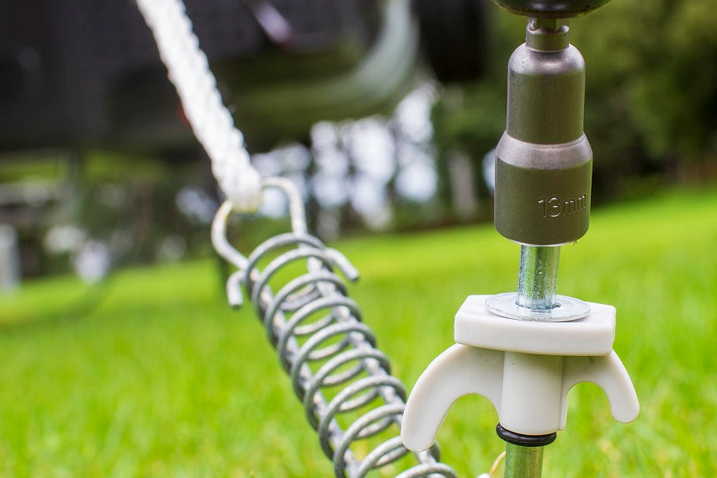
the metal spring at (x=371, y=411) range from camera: 324 mm
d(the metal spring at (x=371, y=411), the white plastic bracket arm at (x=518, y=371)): 78 mm
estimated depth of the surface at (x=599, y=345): 245 mm
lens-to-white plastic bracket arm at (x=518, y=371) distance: 252 mm
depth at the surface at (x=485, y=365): 259 mm
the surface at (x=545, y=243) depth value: 240 mm
